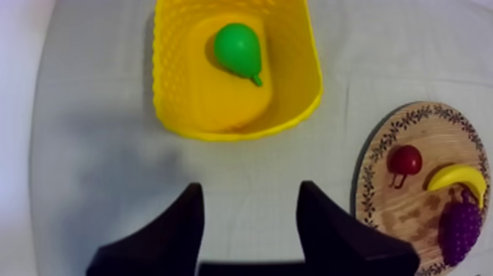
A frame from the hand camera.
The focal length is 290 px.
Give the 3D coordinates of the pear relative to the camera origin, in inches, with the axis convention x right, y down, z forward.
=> (-0.4, -4.8, 14.5)
